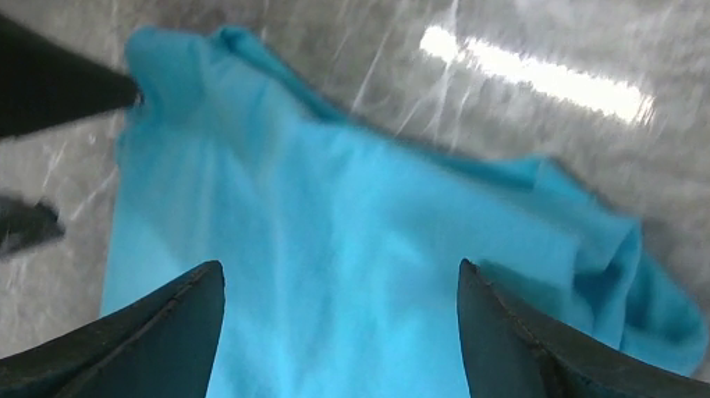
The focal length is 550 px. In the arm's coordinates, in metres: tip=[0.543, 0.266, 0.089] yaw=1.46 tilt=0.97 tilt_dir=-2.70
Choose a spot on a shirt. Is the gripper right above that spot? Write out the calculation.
Shirt: pixel (361, 391)
Going straight down, the gripper lands at: (429, 249)
Gap right in the picture ≈ -0.031 m
Gap up in the picture ≈ -0.061 m
Picture right, in the arm's axes = (cos(yaw), sin(yaw)) = (cos(1.46), sin(1.46)) = (0.111, 0.994)
Picture up, in the arm's axes = (-sin(yaw), cos(yaw)) = (-0.994, 0.111)
Move = gap right × picture right + gap up × picture up = -0.031 × (0.111, 0.994) + (-0.061) × (-0.994, 0.111) = (0.057, -0.038) m
New position = tip + move = (0.543, 0.266) + (0.057, -0.038) = (0.600, 0.228) m
Distance to move = √(0.057² + (-0.038)²) = 0.069 m
Lined up (within 0.02 m)? 0.069 ≥ 0.02, so no
